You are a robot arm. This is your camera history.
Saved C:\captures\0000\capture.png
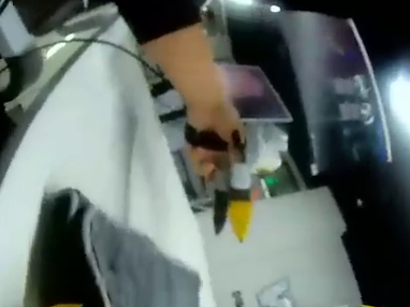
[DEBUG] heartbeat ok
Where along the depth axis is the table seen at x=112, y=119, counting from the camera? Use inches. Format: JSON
{"result_in": 11}

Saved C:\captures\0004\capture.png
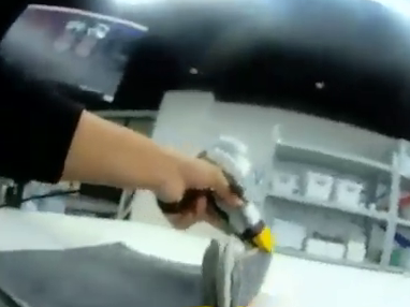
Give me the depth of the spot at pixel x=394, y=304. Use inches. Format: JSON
{"result_in": 11}

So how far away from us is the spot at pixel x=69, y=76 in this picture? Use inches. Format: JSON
{"result_in": 27}

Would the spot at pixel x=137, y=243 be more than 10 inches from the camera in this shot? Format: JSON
{"result": true}

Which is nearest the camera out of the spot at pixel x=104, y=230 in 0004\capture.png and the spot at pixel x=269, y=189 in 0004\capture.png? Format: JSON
{"result": "spot at pixel x=104, y=230 in 0004\\capture.png"}

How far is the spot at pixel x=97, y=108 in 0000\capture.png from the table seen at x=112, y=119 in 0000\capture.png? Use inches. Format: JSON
{"result_in": 2}

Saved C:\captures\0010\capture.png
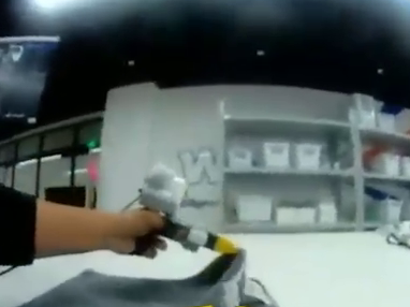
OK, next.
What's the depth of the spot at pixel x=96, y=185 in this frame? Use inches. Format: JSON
{"result_in": 112}

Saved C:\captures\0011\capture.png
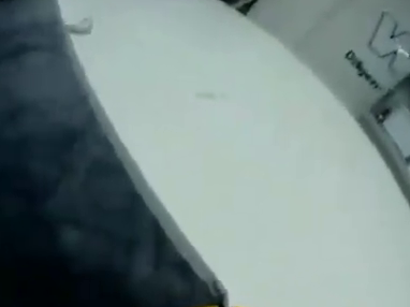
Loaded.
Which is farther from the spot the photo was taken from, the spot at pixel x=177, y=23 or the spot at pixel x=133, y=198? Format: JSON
{"result": "spot at pixel x=177, y=23"}

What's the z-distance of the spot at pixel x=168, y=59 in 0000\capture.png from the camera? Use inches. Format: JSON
{"result_in": 12}

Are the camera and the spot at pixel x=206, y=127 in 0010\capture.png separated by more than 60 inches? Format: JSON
{"result": true}

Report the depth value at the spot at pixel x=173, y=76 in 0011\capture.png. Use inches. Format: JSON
{"result_in": 9}

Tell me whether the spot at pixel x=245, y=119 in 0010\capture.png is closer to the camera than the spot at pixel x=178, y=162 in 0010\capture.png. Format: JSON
{"result": true}

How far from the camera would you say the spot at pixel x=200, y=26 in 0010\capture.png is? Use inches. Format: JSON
{"result_in": 94}

